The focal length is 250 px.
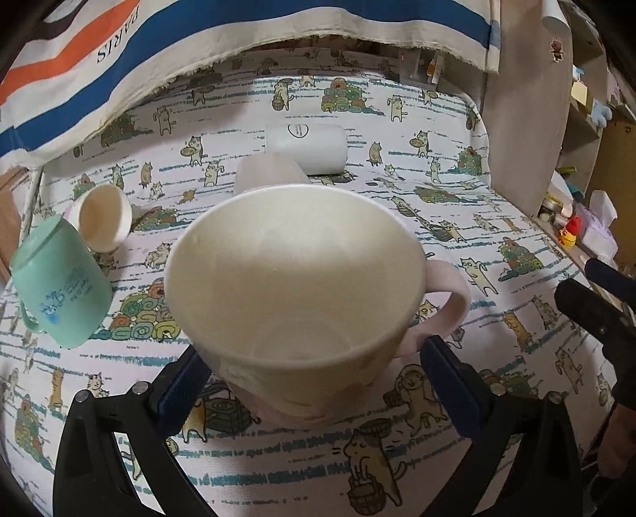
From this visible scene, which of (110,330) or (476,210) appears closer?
(110,330)

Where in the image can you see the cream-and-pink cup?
[296,286]

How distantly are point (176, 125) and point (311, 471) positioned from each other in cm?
44.8

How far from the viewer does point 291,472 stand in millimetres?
92

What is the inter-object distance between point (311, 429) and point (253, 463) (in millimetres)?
38

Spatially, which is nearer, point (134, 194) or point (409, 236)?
point (409, 236)

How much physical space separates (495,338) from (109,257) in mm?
386

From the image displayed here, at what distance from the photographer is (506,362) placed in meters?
0.131

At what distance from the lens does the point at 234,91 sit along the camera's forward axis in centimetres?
29.1

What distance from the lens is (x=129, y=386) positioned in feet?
0.372

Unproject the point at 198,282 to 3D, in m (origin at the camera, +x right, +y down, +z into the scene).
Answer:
(-0.042, 0.006, 0.079)

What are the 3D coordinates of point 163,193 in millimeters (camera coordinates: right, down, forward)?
(-242, -114, 318)

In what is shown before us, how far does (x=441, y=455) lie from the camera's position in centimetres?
9.3

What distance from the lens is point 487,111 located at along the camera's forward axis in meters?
0.331

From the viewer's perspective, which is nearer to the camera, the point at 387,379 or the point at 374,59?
the point at 387,379

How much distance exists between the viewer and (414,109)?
0.349m

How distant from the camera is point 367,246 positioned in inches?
3.87

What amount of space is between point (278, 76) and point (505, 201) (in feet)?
1.483
